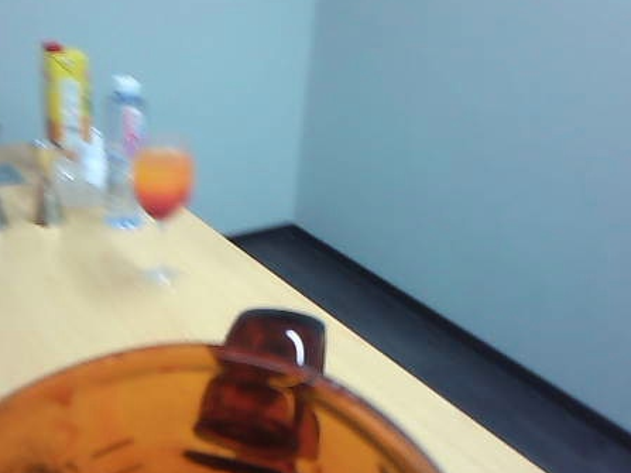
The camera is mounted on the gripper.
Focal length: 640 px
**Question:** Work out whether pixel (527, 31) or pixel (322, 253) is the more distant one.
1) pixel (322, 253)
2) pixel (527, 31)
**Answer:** 1)

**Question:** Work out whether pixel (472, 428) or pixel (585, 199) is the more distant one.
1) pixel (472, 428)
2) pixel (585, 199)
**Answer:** 2)

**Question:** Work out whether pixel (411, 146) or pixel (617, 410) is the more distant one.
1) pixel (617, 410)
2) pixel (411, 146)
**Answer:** 2)

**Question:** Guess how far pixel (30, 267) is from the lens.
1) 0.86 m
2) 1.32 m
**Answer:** 1)

